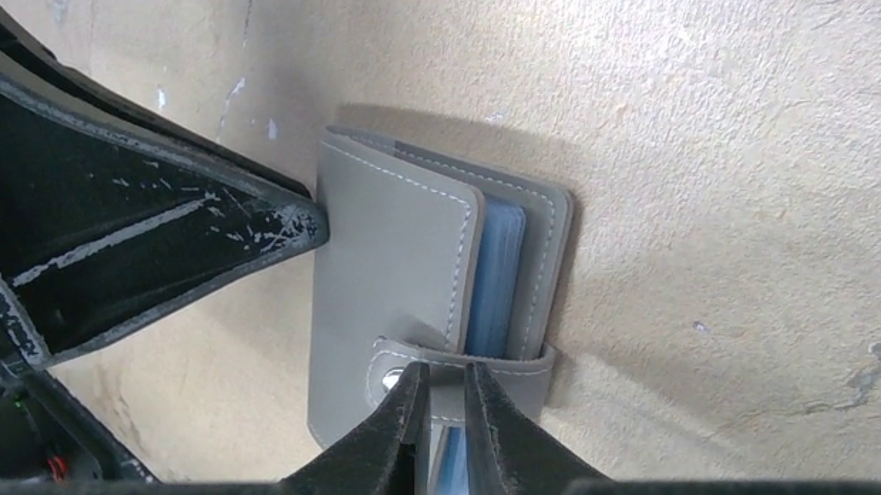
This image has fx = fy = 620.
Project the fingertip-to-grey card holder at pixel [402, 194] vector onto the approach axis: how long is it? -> Something like 3.9 cm.
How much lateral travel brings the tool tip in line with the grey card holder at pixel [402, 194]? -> Close to 1.1 cm left.
